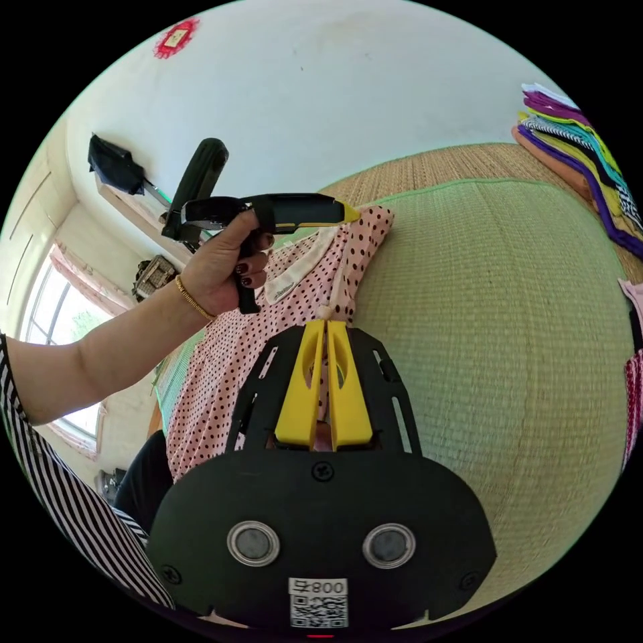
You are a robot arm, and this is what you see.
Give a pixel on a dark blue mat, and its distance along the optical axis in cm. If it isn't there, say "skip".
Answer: skip
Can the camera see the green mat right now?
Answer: Yes.
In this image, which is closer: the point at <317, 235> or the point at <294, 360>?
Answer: The point at <294, 360>.
